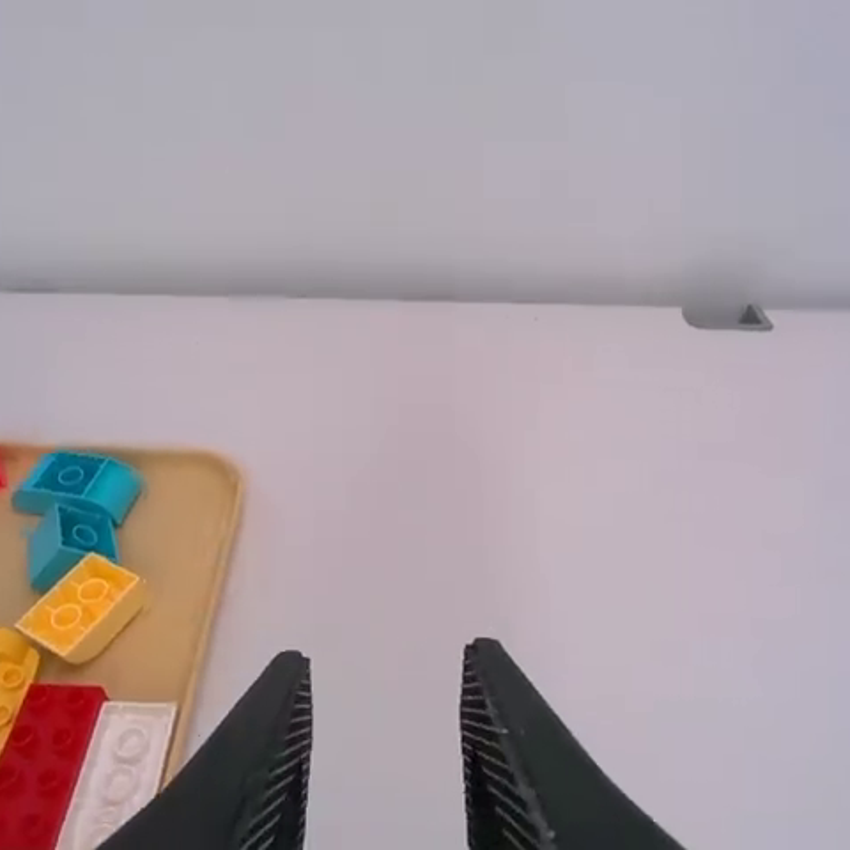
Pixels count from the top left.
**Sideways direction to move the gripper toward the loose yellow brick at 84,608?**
Left.

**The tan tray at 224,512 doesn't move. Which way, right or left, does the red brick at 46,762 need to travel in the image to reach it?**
Right.

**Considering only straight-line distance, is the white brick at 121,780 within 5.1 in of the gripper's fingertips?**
No.

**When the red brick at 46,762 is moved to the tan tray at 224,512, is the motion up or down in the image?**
Up.

